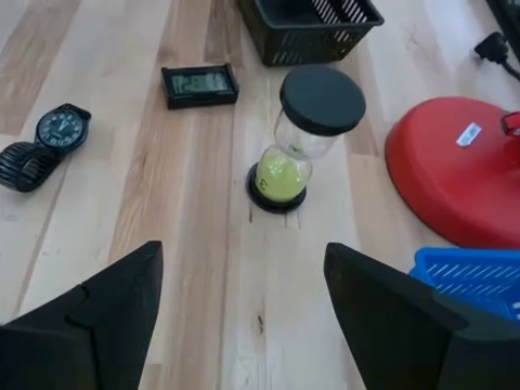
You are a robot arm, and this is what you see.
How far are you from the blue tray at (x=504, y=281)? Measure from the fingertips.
21.2 cm
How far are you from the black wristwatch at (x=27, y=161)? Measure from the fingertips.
18.6 cm
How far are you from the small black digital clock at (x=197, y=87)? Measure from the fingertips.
22.3 cm
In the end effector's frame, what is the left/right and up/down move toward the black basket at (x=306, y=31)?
right 7.0 cm, then up 8.2 cm
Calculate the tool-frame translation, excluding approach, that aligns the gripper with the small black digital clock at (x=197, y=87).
left 2.3 cm, then up 3.7 cm
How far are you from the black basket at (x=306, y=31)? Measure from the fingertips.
26.1 cm
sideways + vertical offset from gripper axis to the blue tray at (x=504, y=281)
right 17.5 cm, then down 7.3 cm
